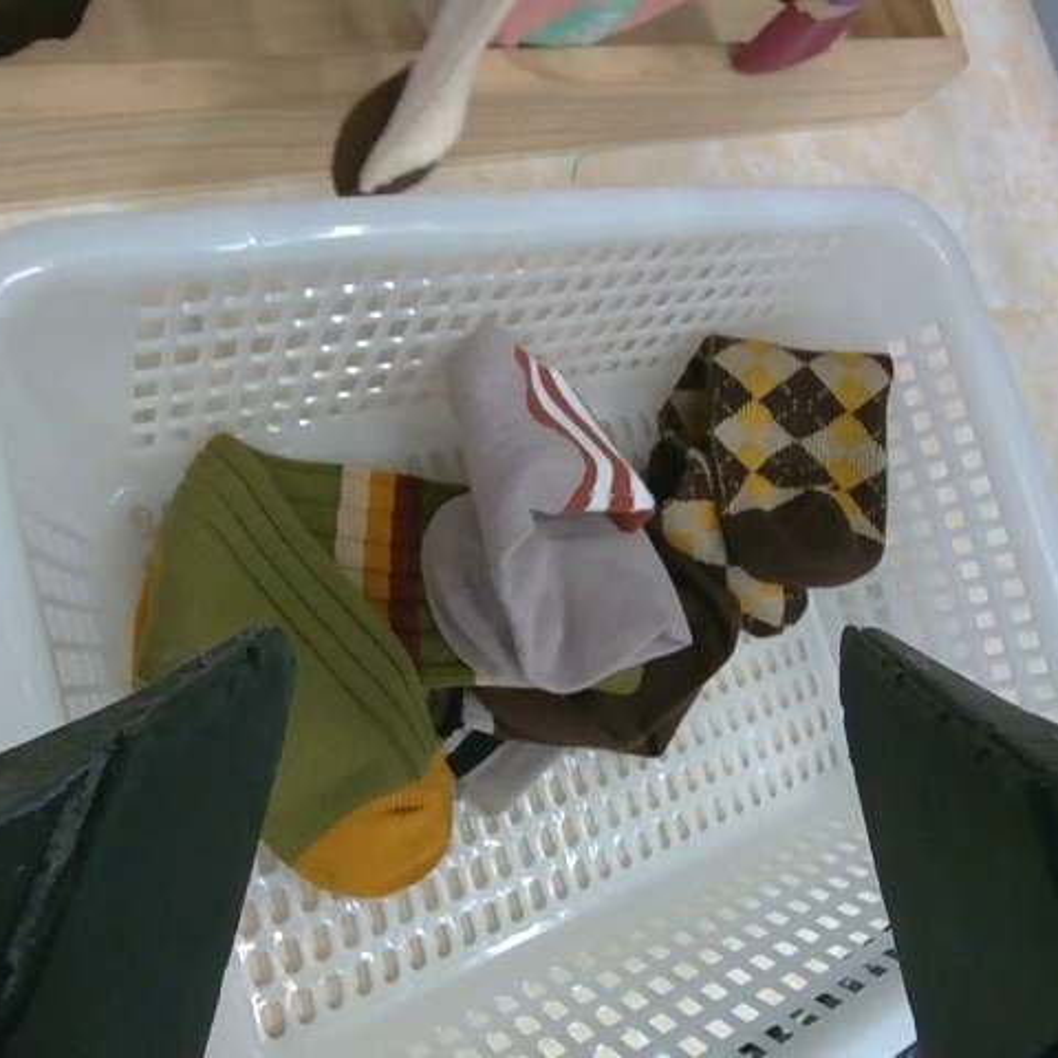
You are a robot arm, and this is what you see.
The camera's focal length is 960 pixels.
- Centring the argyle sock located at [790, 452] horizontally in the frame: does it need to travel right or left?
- Left
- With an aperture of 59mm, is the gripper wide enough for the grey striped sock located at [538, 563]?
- Nope
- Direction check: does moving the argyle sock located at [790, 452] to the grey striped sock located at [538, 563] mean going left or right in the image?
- Left
